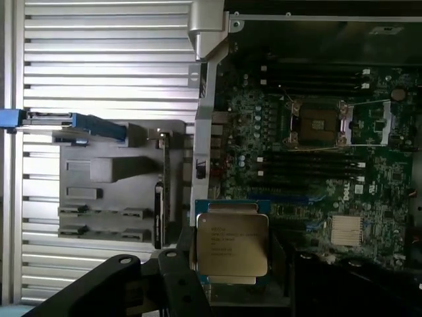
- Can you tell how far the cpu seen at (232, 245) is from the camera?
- 13.7 cm
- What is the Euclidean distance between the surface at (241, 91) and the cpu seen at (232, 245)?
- 31.1 cm
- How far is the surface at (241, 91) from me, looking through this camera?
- 40.4 cm
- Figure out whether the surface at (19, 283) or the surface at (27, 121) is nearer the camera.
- The surface at (27, 121)
